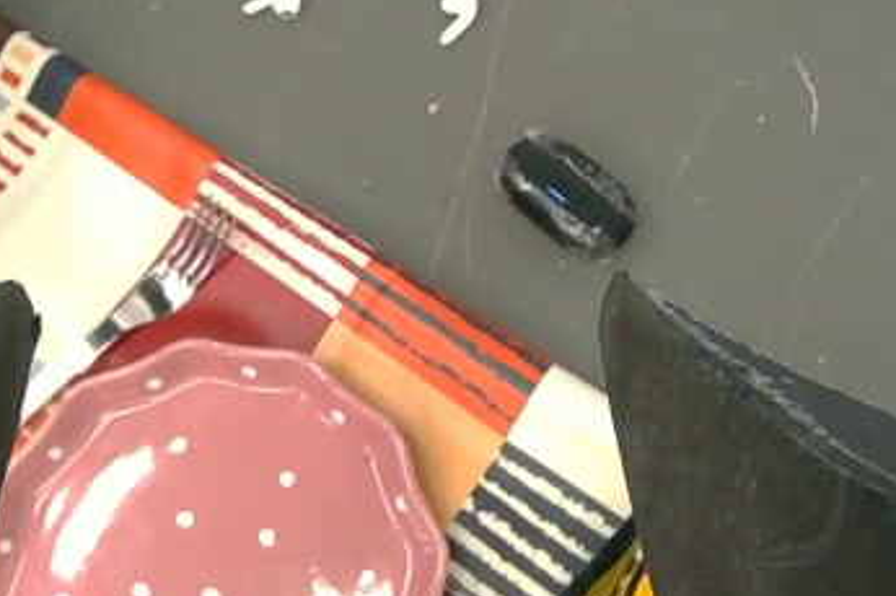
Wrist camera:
### By how much, and which way, is the fork off to the side of the gripper? Report lengths in inches. Round it.
3 inches to the left

### How far is the pink plate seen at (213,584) laterally from where the fingertips are? Report lengths in inches. Round it.
2 inches to the left

